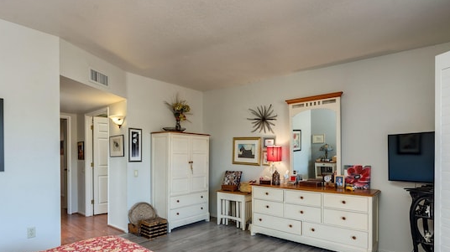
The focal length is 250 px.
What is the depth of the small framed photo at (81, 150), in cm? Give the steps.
Edge pixels: (81, 141), (81, 160)
True span ≈ 39.8 cm
Apparent span = 160 − 141 = 19 px
Depth = focal length × true span ÷ apparent span = 250 × 39.8 ÷ 19 = 523.7 cm
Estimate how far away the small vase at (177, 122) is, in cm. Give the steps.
Edge pixels: (177, 112), (178, 131)
True span ≈ 34.4 cm
Apparent span = √((178 − 177)² + (131 − 112)²) = 19 px
Depth = focal length × true span ÷ apparent span = 250 × 34.4 ÷ 19 = 452.6 cm
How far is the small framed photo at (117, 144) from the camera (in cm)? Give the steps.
Edge pixels: (116, 135), (116, 157)
True span ≈ 37.4 cm
Apparent span = 157 − 135 = 22 px
Depth = focal length × true span ÷ apparent span = 250 × 37.4 ÷ 22 = 425.0 cm
